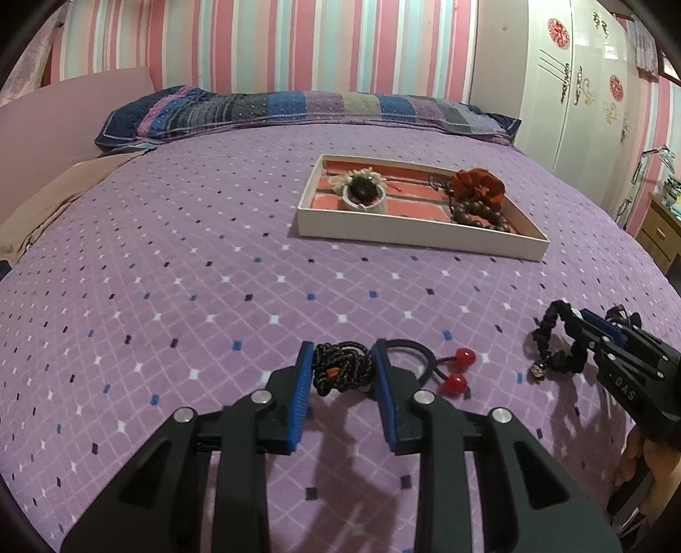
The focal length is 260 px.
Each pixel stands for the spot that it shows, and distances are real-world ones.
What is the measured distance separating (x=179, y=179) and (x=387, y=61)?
5.174ft

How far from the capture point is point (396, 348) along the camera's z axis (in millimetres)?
182

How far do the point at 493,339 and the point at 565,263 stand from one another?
0.829 ft

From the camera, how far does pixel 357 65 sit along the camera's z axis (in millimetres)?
1269

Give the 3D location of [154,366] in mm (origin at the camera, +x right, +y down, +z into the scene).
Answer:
(-138, 64, 151)

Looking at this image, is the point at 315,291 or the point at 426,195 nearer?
the point at 315,291

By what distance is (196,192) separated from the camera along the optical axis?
396 millimetres

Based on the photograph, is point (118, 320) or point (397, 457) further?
point (118, 320)

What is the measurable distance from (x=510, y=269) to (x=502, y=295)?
0.06 metres

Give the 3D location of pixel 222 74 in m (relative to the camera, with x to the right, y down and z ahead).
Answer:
(-0.774, -1.337, 1.190)

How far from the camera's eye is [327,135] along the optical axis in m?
0.75

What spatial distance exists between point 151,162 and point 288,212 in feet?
2.12

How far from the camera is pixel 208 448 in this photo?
0.06m

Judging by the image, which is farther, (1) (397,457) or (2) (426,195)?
(2) (426,195)

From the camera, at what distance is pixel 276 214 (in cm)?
33.0

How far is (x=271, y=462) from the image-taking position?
4.66 inches

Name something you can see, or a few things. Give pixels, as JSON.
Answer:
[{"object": "white wardrobe", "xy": [596, 84]}, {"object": "small bedside cabinet", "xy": [660, 229]}]

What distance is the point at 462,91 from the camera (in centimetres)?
137.3
